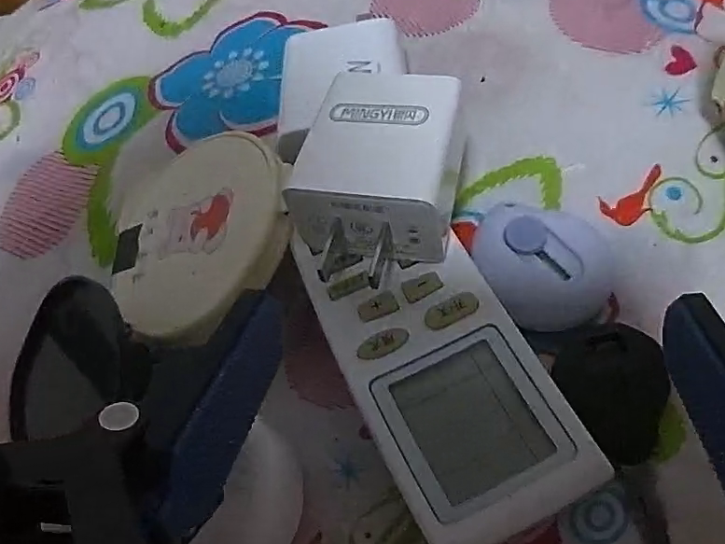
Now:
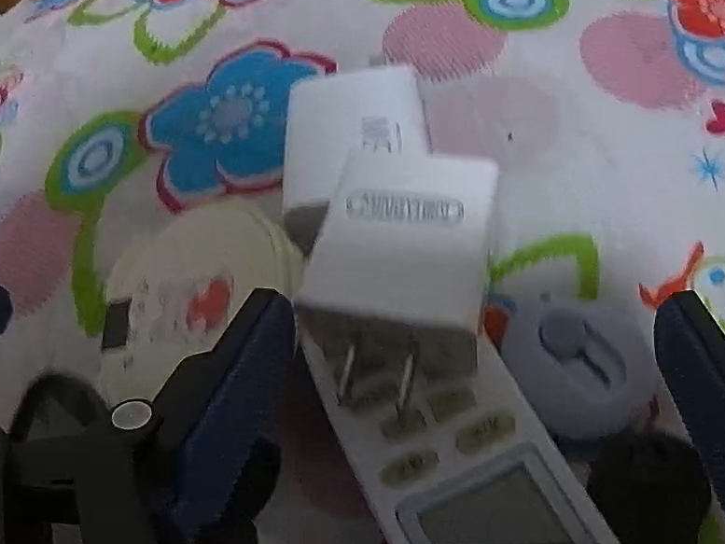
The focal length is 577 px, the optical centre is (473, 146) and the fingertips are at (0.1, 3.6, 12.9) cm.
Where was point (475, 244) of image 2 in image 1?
[439, 140]
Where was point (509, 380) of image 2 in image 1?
[476, 271]
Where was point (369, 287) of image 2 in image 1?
[346, 176]
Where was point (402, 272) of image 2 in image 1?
[374, 162]
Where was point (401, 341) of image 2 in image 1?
[374, 226]
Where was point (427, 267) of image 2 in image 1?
[396, 158]
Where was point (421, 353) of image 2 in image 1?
[392, 238]
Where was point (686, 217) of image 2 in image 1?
[644, 143]
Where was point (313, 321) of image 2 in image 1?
[299, 216]
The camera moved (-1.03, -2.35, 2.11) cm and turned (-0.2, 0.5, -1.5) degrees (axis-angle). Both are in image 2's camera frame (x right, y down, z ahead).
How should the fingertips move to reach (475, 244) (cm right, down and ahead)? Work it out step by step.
Same point in image 1: (439, 140)
Lens distortion: small
Corrected for the turn = (439, 140) rotated by (0.2, -0.5, 1.5) degrees = (434, 137)
Disparity in y = 137 − 244 = -107 px
Pixels from centre = 137 − 146 = -9 px
Depth = (focal length × move down − pixels from centre × move ahead) / disparity = (577 × (-2.35) − (-9) × 2.11) / (-107) = (-1355.95 − (-18.99)) / (-107) = -1336.96 / (-107) = 12.5 cm
Right of the camera = (x − centre x) × depth / focal length = (475 − 473) × 12.5 / 577 = 0.0 cm
Down from the camera = (y − centre y) × depth / focal length = (244 − 146) × 12.5 / 577 = 2.1 cm
From the fingertips = (right, down, depth) − fingertips = (0.0, 2.1, 12.5) − (0.1, 3.6, 12.9) = (-0.1, -1.5, -0.4) cm
Is that point where the fingertips would close? maybe
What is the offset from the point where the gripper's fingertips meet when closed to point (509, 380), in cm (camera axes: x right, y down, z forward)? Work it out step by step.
Same point in image 1: (476, 271)
Lens distortion: too large to triangulate
Depth by eye ≈ 12.6 cm
Right of the camera ≈ 0.9 cm
Down from the camera ≈ 5.4 cm
From the fingertips = (right, down, depth) − fingertips = (0.9, 5.4, 12.6) − (0.1, 3.6, 12.9) = (0.8, 1.8, -0.3) cm
Is that point where the fingertips would close? maybe
